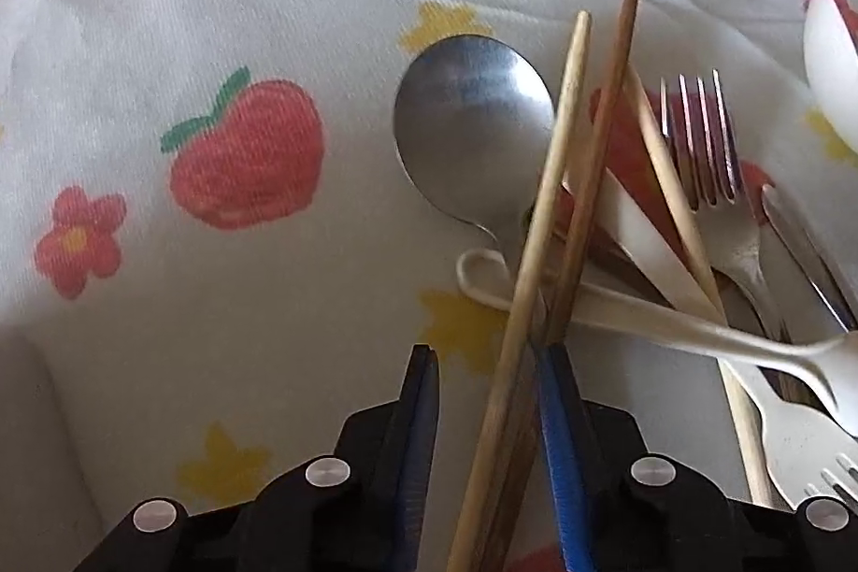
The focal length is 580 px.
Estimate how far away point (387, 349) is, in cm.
14.0
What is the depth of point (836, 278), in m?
0.158
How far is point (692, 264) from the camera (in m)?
0.146
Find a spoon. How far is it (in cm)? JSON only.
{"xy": [473, 113], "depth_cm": 15.0}
